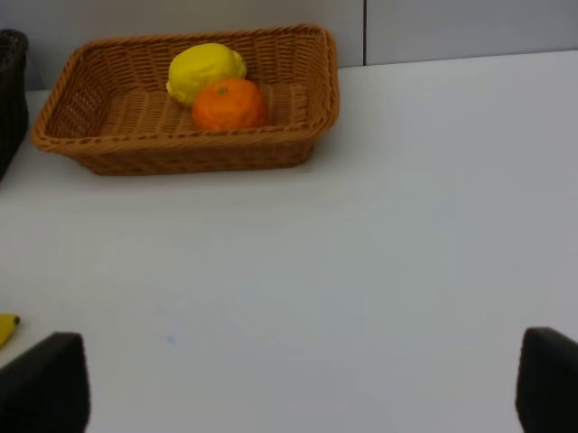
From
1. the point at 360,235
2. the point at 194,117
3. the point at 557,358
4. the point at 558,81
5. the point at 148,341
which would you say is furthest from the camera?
the point at 558,81

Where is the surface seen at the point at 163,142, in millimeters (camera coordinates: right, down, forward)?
(-115, -70, 500)

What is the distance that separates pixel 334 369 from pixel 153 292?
0.172m

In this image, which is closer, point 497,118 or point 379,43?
point 497,118

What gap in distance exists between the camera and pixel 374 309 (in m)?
0.437

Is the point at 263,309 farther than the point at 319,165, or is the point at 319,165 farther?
the point at 319,165

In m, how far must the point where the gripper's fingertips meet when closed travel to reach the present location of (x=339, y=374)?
0.297

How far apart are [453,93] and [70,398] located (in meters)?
0.587

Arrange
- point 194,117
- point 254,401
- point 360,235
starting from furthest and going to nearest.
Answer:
1. point 194,117
2. point 360,235
3. point 254,401

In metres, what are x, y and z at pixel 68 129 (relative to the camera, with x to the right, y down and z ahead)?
(-0.226, -0.092, 0.563)

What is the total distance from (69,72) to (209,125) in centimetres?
19.4

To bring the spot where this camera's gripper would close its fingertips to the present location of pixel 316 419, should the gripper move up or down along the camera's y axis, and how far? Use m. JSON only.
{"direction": "down", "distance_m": 0.109}

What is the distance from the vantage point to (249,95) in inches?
21.29

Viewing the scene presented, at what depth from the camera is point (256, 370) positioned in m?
0.412

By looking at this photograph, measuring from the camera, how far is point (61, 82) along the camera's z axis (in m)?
0.589

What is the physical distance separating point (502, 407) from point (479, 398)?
0.016m

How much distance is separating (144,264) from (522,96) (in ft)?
1.437

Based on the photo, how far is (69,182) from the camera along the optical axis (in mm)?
585

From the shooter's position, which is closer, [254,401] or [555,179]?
[254,401]

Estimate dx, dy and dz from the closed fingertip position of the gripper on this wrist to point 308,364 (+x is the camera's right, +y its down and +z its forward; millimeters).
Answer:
(11, 79, 291)

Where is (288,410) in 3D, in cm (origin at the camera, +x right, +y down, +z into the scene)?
(0.0, 13.6, 38.8)

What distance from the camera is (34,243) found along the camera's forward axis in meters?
0.529

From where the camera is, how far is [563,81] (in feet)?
2.012

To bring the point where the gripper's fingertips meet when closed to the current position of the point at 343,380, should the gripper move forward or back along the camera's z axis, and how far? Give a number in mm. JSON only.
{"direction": "forward", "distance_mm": 279}

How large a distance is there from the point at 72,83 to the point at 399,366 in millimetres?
454

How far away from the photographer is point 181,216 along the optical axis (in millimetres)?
532

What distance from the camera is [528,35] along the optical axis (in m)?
0.637
